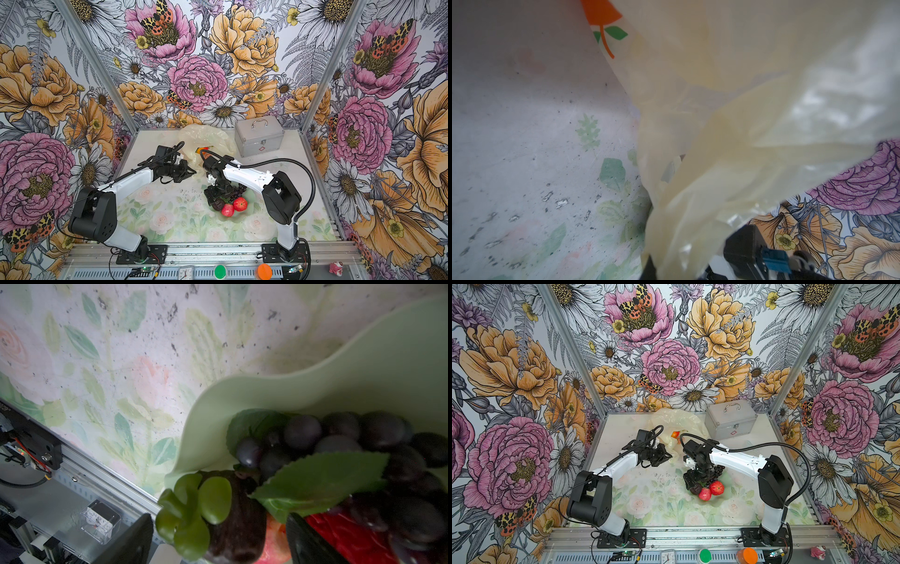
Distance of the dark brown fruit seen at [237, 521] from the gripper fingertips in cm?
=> 1.9 cm
